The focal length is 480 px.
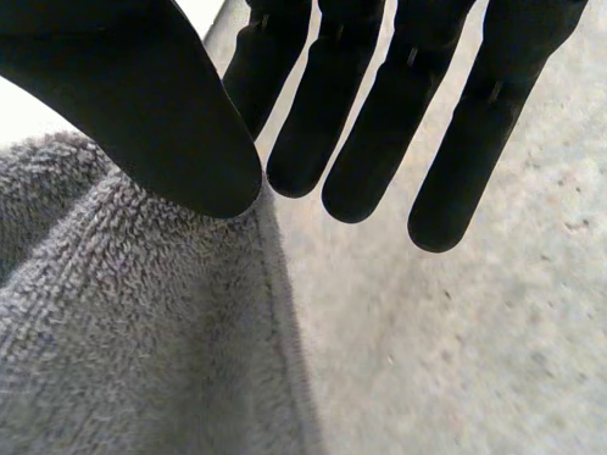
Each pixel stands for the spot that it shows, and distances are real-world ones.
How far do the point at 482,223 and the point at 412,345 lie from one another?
6.99 inches

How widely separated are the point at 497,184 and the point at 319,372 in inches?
13.53

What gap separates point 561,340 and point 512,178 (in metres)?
0.198

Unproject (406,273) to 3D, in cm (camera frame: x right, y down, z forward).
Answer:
(13.7, 6.2, 64.5)

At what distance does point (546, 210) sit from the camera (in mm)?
568

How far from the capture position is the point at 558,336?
533 mm

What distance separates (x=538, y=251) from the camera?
56.3 centimetres

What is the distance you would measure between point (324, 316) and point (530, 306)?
26.7cm

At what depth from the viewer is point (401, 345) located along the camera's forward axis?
24.62 inches

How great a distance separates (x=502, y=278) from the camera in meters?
0.579

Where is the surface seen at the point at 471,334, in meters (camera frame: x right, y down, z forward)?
(0.202, 0.130, 0.584)

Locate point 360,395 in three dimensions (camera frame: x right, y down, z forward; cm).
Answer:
(7.5, 22.3, 63.6)

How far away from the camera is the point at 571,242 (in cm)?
54.5

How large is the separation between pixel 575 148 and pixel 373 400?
39.3 cm

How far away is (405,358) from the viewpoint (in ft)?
2.030

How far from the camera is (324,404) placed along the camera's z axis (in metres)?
0.656

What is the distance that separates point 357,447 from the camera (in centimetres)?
61.7

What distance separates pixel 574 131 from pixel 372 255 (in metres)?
0.288

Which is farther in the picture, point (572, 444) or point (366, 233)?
point (366, 233)
